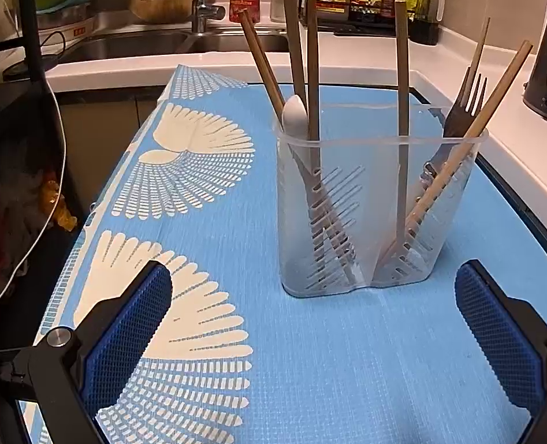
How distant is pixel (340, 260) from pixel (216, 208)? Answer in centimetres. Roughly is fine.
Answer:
Roughly 16 centimetres.
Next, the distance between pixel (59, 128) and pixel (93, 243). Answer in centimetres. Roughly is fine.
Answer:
Roughly 50 centimetres.
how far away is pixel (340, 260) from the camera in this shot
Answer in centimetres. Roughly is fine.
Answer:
Looks like 28 centimetres.
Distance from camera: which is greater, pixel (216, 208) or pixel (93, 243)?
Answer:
Pixel (216, 208), it's more distant.
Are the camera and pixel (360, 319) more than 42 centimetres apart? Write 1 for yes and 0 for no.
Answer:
0
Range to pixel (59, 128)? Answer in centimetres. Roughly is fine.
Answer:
Approximately 67 centimetres.
